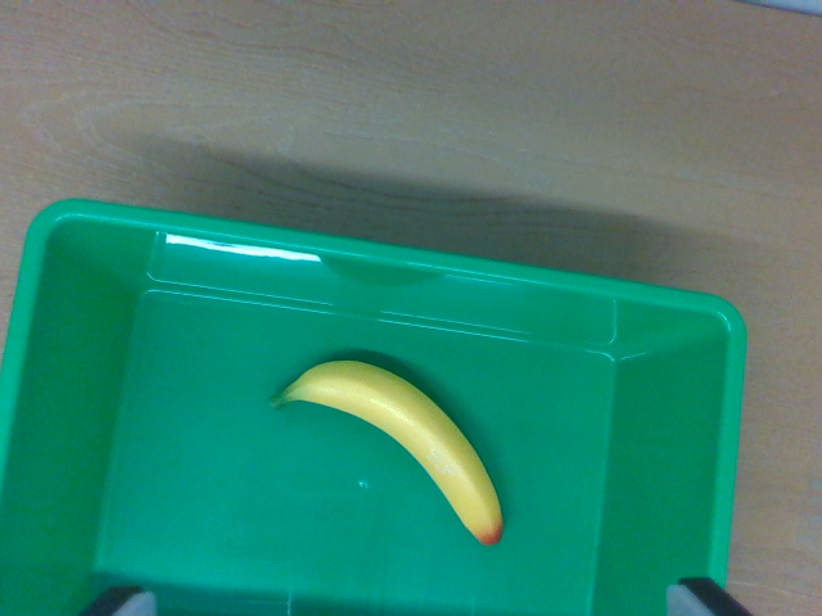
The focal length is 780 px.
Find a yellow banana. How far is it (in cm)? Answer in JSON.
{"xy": [364, 390], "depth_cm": 51.9}
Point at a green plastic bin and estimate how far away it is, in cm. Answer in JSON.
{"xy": [152, 469], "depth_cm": 53.6}
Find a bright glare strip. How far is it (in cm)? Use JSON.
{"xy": [252, 250], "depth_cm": 44.7}
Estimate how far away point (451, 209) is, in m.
0.58
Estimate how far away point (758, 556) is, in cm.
57.5
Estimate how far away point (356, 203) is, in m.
0.57
